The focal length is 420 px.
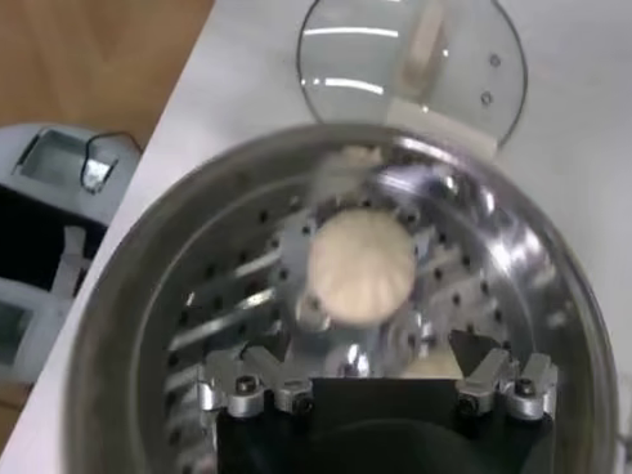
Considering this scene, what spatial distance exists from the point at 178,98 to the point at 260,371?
1.362ft

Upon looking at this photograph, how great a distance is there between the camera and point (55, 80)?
1277 mm

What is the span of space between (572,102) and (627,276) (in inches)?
8.64

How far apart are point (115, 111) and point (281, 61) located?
36.62 inches

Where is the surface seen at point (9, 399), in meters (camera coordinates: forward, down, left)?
(1.038, 0.380, 0.712)

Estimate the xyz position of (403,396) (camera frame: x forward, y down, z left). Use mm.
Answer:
(153, 59, -33)

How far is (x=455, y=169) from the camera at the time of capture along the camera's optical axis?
0.255 meters

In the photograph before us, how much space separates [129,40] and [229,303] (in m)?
1.282

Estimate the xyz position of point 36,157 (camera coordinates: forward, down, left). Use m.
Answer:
(1.026, -0.183, 0.643)

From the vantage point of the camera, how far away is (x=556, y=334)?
245 millimetres

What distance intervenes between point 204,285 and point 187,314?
0.90 inches

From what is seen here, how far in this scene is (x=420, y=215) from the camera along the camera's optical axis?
31.2cm

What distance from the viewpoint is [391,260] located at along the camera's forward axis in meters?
0.264

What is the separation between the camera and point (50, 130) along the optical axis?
102.5 cm

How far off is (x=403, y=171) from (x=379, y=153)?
30 millimetres

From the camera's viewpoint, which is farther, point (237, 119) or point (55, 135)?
point (55, 135)

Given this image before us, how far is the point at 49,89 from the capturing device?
50.03 inches

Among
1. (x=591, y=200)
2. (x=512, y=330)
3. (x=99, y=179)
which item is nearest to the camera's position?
(x=512, y=330)

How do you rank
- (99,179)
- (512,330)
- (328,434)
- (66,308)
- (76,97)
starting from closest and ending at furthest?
1. (328,434)
2. (512,330)
3. (66,308)
4. (99,179)
5. (76,97)

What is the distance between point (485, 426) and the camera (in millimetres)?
137

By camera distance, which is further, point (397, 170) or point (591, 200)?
point (591, 200)

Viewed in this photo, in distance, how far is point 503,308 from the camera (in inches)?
11.54

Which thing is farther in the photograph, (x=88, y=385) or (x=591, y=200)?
(x=591, y=200)
